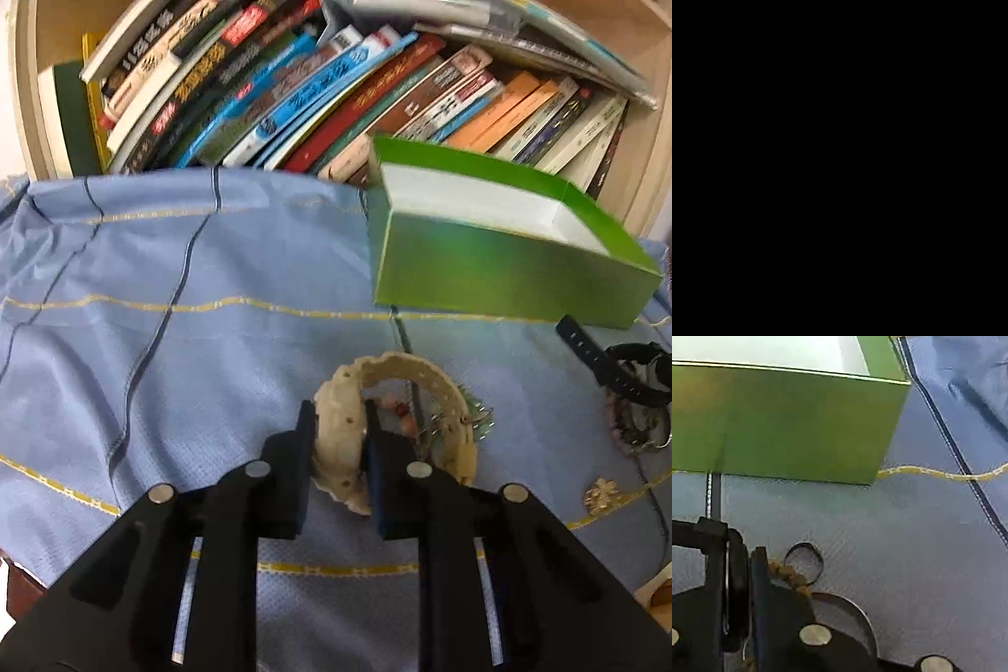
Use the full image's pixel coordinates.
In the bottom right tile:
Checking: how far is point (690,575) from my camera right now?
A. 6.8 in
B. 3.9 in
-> A.
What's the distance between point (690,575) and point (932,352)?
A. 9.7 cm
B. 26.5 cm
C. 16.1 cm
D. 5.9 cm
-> B.
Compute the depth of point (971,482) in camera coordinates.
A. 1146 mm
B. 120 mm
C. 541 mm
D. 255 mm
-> D.
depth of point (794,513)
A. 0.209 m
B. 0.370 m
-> A.
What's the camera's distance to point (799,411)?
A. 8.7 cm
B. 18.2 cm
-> B.
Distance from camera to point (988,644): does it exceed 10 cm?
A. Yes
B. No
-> A.
